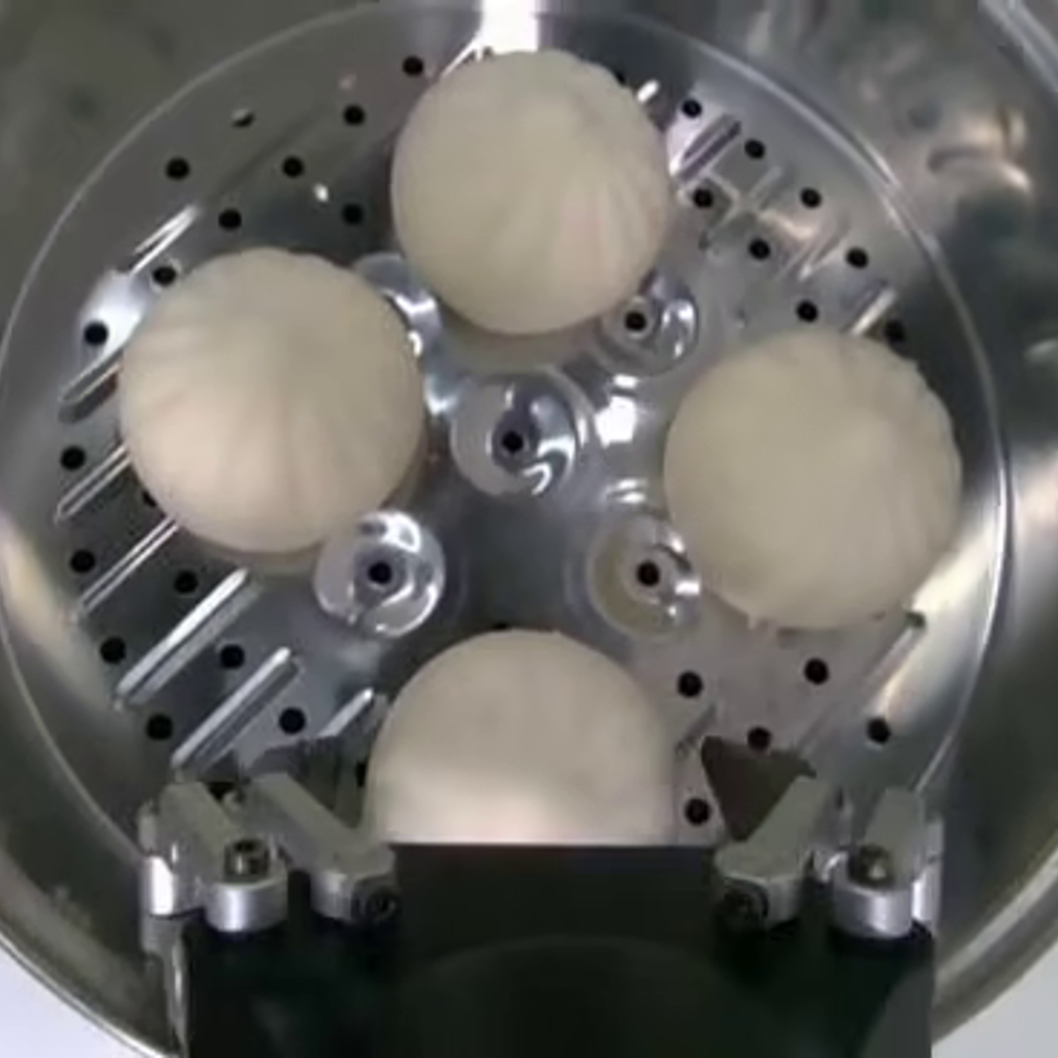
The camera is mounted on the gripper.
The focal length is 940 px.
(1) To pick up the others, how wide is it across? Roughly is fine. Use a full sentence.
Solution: The real width of the others is roughly 72 mm.
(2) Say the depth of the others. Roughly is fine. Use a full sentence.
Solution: Seen from the camera, the others lies at a depth of 210 mm.
